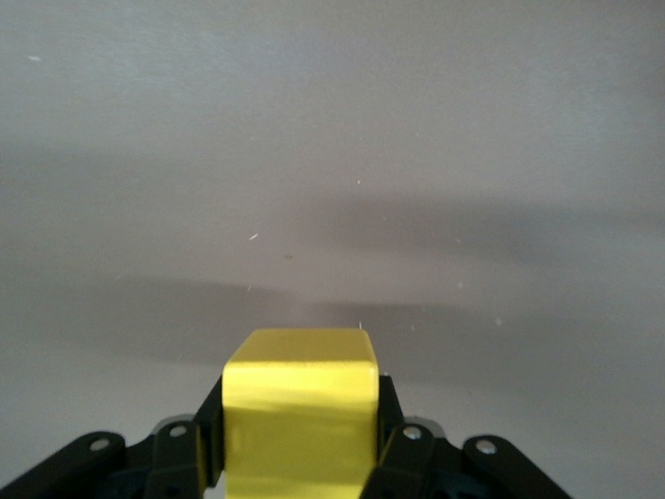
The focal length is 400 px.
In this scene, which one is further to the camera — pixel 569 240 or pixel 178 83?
pixel 569 240

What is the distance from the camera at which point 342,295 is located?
0.24 m

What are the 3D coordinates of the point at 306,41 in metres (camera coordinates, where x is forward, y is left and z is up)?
(0.201, 0.015, 0.105)

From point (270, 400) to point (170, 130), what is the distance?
0.503ft

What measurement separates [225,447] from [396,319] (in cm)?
13.6

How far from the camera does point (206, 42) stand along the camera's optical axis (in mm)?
201

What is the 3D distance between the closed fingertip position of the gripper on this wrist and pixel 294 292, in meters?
0.08

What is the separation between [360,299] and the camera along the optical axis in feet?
0.79

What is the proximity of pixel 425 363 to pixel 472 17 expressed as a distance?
19.5 cm

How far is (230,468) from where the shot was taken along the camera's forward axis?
13.2 cm

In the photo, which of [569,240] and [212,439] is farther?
[569,240]

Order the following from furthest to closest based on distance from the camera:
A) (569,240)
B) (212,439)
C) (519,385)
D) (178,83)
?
(519,385)
(569,240)
(178,83)
(212,439)

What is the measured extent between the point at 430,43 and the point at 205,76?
116mm

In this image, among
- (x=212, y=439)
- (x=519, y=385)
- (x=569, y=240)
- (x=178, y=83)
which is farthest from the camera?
(x=519, y=385)

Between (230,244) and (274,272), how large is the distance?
3.0 cm

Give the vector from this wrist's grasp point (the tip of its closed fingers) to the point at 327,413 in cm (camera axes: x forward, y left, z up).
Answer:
(-2.9, -0.8, 0.5)

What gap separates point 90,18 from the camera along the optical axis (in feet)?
0.65

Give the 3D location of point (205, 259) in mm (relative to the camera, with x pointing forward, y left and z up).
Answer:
(233, 75, -5)

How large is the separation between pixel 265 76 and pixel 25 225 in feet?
0.53

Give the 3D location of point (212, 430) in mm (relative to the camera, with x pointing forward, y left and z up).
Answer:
(125, 38, -56)

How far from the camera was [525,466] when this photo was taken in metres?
0.10

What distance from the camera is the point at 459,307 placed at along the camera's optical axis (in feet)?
0.80

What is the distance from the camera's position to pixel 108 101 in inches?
8.20

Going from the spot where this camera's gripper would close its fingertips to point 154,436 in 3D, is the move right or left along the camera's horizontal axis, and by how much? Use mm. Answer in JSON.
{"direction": "left", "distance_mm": 40}

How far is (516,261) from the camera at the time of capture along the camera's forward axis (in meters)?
0.23

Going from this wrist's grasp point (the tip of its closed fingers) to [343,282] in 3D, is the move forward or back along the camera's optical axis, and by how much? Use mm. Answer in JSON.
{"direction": "forward", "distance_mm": 74}

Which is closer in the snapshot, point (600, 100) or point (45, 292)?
point (600, 100)
